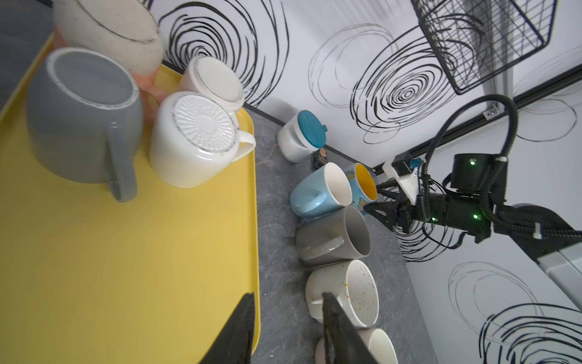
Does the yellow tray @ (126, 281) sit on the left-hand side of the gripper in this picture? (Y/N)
Y.
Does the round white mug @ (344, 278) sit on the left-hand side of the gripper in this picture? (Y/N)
N.
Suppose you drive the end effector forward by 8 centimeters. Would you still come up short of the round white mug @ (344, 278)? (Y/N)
Y.
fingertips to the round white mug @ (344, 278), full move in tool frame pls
Right: 3.3 inches, down: 6.4 inches and forward: 5.9 inches.
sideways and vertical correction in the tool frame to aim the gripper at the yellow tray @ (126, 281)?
Left: 6.4 inches and down: 3.3 inches.
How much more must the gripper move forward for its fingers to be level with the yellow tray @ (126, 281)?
3.3 inches.
